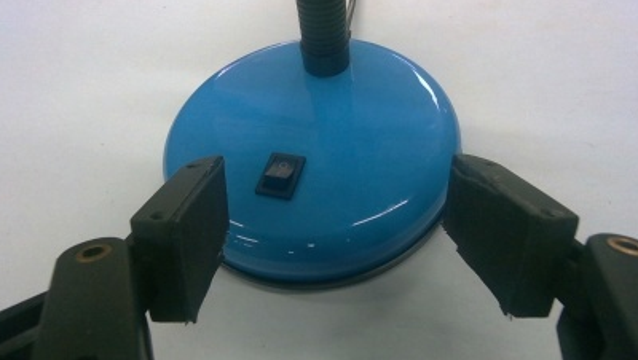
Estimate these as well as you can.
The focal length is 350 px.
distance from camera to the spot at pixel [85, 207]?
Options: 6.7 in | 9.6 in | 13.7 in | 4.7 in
6.7 in

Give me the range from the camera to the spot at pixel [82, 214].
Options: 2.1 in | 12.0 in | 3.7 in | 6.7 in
6.7 in

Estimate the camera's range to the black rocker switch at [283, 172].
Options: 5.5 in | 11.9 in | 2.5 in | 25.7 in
5.5 in

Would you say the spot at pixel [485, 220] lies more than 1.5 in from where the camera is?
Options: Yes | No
Yes

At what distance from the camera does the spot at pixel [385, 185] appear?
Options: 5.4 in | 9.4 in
5.4 in

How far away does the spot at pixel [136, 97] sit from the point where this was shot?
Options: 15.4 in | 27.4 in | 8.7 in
8.7 in

